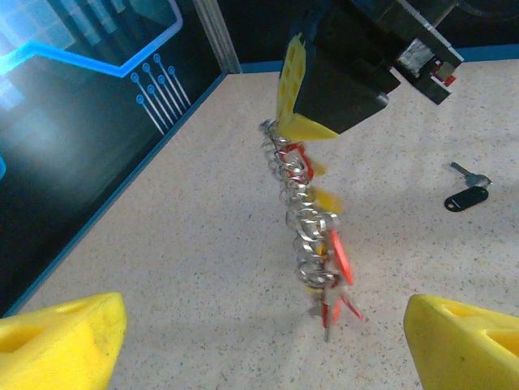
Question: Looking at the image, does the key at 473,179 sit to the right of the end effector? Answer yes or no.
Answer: Yes.

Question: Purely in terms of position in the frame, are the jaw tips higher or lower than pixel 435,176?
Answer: Lower.

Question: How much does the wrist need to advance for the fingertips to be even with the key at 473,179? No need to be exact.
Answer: 28 centimeters.

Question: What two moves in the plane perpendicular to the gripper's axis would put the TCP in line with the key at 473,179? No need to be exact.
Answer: Right 25 centimeters, then down 8 centimeters.

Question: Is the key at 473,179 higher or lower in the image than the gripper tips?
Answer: Higher.

